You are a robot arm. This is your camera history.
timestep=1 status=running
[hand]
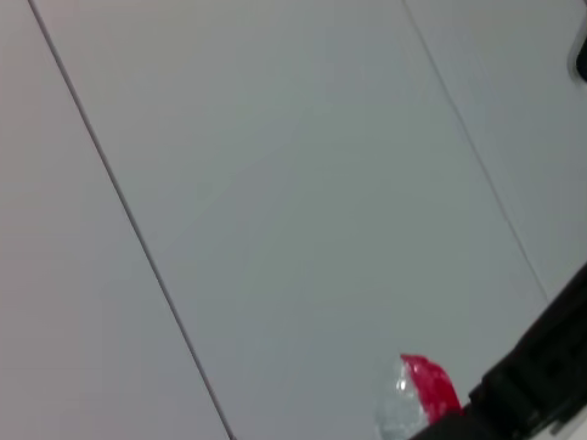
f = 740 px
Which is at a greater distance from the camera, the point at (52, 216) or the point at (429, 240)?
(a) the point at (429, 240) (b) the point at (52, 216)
(a)
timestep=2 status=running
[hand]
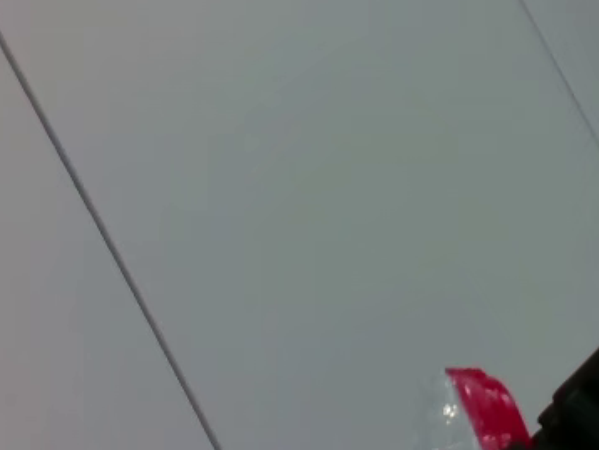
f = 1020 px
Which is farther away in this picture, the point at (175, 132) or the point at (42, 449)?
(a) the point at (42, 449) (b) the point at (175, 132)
(b)
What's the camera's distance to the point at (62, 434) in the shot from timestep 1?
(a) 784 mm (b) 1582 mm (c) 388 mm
(c)
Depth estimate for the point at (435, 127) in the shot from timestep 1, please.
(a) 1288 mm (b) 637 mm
(b)
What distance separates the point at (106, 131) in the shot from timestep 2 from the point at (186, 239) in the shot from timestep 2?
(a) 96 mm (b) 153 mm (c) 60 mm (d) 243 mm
(c)
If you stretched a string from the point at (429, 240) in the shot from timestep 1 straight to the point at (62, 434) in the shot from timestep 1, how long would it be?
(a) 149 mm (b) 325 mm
(b)
